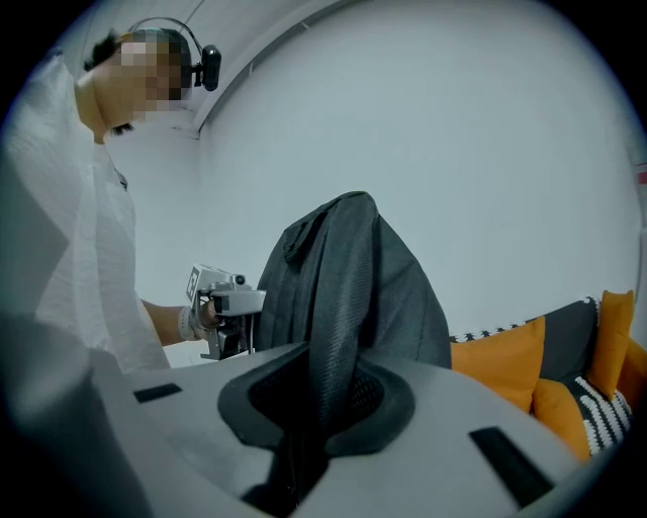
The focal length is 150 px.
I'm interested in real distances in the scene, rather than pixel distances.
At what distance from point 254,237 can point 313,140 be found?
24.14 inches

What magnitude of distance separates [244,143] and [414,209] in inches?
43.83

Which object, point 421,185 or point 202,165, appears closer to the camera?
point 421,185

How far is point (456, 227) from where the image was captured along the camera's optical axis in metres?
0.410

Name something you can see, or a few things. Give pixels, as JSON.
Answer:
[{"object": "padded strap", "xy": [348, 294]}]

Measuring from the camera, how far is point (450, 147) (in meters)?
0.363

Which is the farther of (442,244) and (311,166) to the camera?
(311,166)

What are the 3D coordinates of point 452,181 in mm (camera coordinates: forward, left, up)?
(389, -427, 260)

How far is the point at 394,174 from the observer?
18.84 inches

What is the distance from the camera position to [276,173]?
0.722 meters

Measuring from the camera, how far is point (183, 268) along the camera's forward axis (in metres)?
0.947

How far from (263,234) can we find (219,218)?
20.43 inches

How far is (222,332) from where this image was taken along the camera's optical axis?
19.8 centimetres

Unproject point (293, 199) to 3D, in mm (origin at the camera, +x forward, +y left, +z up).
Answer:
(690, 146, 283)

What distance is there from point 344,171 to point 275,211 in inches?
15.68

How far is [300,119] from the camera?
0.608 metres

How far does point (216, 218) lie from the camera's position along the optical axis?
40.39 inches

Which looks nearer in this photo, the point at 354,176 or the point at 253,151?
the point at 354,176
